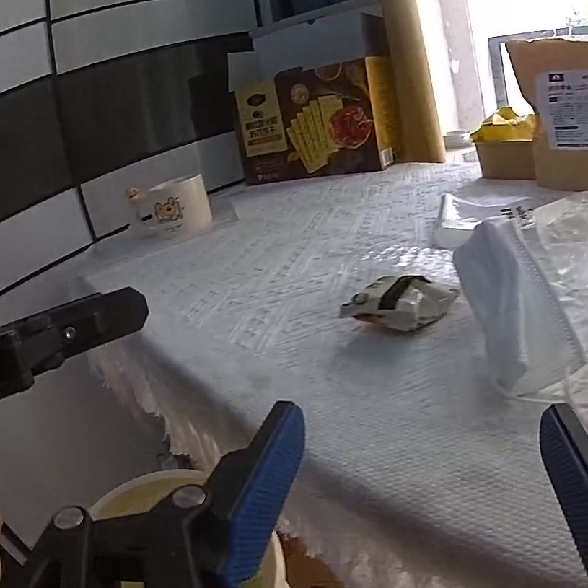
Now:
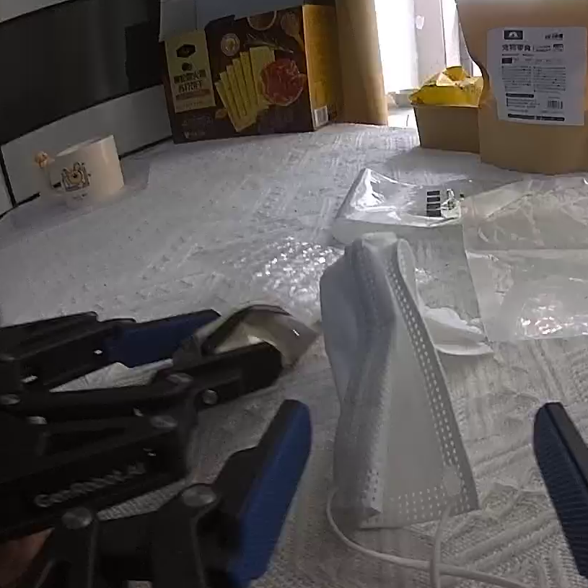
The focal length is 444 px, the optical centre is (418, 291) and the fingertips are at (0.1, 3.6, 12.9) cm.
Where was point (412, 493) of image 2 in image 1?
[544, 366]
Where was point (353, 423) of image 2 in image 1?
[499, 326]
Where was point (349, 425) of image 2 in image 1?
[496, 329]
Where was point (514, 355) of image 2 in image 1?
out of view
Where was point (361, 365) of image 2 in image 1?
[498, 295]
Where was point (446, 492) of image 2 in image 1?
[565, 359]
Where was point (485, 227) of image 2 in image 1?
[554, 228]
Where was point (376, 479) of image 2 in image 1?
[523, 349]
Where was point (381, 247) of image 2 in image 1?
[502, 223]
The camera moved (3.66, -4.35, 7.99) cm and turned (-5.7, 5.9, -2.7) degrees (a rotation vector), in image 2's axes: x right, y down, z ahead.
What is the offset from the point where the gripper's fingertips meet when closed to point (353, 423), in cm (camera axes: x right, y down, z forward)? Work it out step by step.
Same point in image 1: (499, 326)
Lens distortion: small
Without the rotation = (499, 326) rotated by (5.7, -5.9, 2.7) degrees = (452, 284)
Shift in y = 284 - 423 = -139 px
Pixels from centre = 284 - 291 = -7 px
Depth = (focal length × move down - pixels from centre × move ahead) / shift = (444 × (-4.35) - (-7) × 7.99) / (-139) = (-1931.4 - (-55.93)) / (-139) = -1875.47 / (-139) = 13.5 cm
Right of the camera ≈ -2.1 cm
Down from the camera ≈ 4.2 cm
From the fingertips = (right, down, depth) - fingertips = (-2.1, 4.2, 13.5) - (0.1, 3.6, 12.9) = (-2.2, 0.6, 0.6) cm
Between the fingers? maybe
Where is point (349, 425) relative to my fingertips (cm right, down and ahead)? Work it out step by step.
Same point in image 1: (496, 329)
Lens distortion: small
Without the rotation = (496, 329) rotated by (5.7, -5.9, 2.7) degrees = (449, 287)
Shift in y = 287 - 425 = -138 px
Pixels from centre = 287 - 291 = -4 px
Depth = (focal length × move down - pixels from centre × move ahead) / shift = (444 × (-4.35) - (-4) × 7.99) / (-138) = (-1931.4 - (-31.96)) / (-138) = -1899.44 / (-138) = 13.8 cm
Right of the camera = (x - centre x) × depth / focal length = (349 - 418) × 13.8 / 444 = -2.1 cm
Down from the camera = (y - centre y) × depth / focal length = (425 - 291) × 13.8 / 444 = 4.2 cm
From the fingertips = (right, down, depth) - fingertips = (-2.1, 4.2, 13.8) - (0.1, 3.6, 12.9) = (-2.2, 0.6, 0.9) cm
Between the fingers? maybe
